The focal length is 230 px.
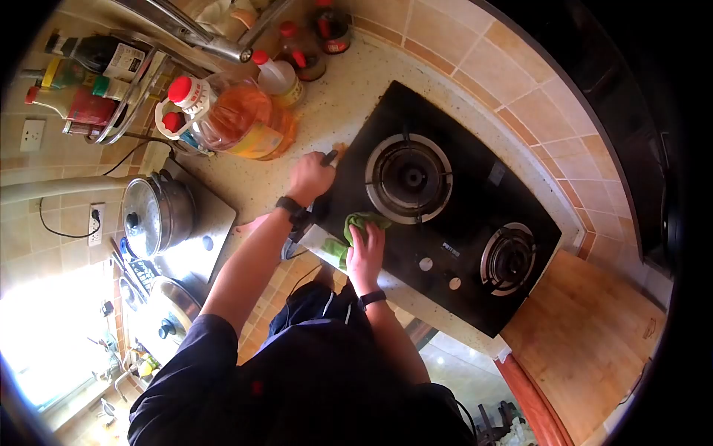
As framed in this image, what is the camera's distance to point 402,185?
51.2 cm

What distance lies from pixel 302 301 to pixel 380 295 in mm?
259

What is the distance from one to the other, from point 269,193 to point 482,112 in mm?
629

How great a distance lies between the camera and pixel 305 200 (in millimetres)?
429

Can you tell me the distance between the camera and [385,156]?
0.535 metres

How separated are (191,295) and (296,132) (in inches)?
22.87

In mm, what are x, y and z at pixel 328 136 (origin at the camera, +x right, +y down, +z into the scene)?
(-11, -214, 554)

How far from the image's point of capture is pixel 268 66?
368mm

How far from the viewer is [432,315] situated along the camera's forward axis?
573 millimetres

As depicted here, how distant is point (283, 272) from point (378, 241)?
103.9cm

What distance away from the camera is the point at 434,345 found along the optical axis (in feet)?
4.407

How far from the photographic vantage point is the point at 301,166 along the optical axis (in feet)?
1.476

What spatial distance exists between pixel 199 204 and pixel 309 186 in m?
0.373

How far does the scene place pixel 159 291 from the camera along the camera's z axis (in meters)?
0.574

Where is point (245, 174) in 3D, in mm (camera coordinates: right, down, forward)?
(-244, -131, 598)

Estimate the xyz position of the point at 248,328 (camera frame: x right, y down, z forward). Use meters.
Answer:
(-0.630, 0.807, 1.501)

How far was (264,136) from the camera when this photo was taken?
414 millimetres
